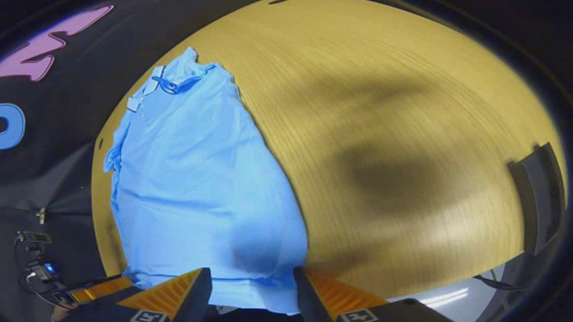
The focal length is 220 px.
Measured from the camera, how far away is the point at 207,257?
20.0cm

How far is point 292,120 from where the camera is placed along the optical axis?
0.21m

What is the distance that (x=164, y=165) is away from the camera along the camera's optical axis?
0.925 feet

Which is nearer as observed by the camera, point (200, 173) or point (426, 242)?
point (426, 242)

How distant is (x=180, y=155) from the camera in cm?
27.0

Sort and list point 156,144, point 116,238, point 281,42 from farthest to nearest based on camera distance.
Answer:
point 116,238, point 156,144, point 281,42

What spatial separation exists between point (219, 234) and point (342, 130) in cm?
16.9

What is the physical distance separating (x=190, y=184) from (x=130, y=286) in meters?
0.27

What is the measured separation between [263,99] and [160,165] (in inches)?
7.74

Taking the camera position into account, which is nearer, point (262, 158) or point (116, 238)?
point (262, 158)

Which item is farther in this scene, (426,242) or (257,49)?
(257,49)

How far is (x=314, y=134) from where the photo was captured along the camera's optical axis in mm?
192

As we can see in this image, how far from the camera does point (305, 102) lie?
20.5 centimetres

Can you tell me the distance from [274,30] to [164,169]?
28.9 centimetres

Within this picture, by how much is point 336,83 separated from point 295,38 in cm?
10.4

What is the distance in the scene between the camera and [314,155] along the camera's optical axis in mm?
187

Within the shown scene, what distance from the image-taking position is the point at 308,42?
0.723 ft

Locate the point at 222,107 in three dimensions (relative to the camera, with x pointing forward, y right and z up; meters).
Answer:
(0.255, -0.079, 0.080)

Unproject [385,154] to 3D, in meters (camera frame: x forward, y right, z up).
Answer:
(0.158, 0.080, 0.008)

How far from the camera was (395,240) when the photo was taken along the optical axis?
0.14 m

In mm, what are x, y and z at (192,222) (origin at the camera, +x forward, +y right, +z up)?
(226, -112, -84)

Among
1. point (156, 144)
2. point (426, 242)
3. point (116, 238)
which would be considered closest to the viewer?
point (426, 242)

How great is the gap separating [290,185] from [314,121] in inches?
2.79
